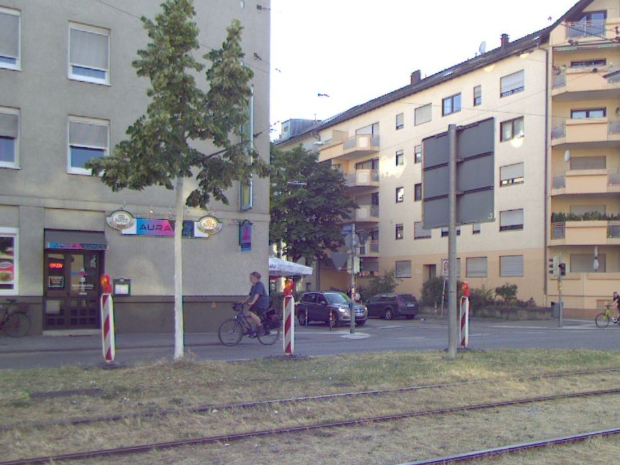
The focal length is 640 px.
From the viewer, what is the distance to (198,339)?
1759cm

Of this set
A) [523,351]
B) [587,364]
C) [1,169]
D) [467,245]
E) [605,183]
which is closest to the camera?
[587,364]

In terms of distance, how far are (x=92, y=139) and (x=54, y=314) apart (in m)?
5.18

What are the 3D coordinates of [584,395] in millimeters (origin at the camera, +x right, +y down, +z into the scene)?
(3518, 1999, 7985)

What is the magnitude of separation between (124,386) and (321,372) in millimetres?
2841

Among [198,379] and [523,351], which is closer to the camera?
[198,379]

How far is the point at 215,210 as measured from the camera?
21536mm

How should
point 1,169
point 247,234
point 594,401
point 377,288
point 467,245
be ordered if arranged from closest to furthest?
point 594,401
point 1,169
point 247,234
point 467,245
point 377,288

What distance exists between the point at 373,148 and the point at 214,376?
149 feet

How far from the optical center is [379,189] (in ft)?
170

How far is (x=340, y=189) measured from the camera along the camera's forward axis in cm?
5609

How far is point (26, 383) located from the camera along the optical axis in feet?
26.8

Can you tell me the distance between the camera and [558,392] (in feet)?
26.3

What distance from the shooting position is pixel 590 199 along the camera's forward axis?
3753cm

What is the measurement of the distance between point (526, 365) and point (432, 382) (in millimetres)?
2571

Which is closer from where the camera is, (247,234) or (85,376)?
(85,376)

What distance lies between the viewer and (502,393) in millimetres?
8001

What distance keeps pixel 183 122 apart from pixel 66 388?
3.95 metres

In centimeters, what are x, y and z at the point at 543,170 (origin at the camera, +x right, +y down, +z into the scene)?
(1383, -353, 3796)

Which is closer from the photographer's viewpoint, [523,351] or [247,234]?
[523,351]

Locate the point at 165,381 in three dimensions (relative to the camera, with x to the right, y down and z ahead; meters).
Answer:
(-1.93, 1.93, 8.48)

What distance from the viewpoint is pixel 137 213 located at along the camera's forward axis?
66.1 ft

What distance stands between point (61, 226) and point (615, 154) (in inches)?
1222
